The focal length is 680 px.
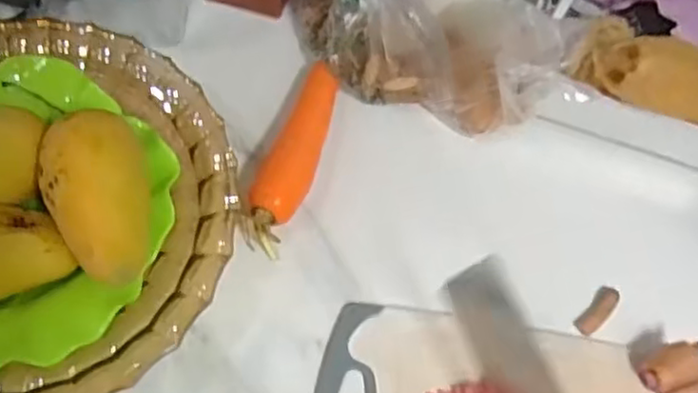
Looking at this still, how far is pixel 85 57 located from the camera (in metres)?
0.61

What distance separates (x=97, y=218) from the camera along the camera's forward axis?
44.7cm

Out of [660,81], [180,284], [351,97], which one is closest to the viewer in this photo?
[180,284]

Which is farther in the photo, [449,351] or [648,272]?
[648,272]

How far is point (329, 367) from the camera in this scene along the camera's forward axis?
54.0cm

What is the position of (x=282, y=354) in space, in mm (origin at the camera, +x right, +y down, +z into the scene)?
(-54, 126, 541)

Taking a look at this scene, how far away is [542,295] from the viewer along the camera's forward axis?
0.60 meters

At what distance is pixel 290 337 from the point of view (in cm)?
54.9

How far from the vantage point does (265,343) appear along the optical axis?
54.3 centimetres

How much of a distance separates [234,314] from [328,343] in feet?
0.26

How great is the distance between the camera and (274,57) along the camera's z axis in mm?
681

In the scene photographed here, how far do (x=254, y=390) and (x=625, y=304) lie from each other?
13.08 inches

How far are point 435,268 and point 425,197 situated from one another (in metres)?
0.07

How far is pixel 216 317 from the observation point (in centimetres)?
54.7

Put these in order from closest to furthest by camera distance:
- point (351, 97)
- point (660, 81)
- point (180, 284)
point (180, 284), point (660, 81), point (351, 97)

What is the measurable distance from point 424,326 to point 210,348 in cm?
17.3

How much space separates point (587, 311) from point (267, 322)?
0.882ft

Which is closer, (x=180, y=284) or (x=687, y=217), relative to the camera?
(x=180, y=284)

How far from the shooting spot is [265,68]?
67.6cm

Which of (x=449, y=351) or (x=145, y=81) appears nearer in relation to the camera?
(x=449, y=351)

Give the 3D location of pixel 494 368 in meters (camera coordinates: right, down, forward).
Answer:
(0.099, 0.119, 0.482)

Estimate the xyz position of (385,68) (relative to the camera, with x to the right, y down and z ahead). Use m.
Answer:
(0.032, -0.119, 0.644)

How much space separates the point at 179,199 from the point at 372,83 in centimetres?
21.5
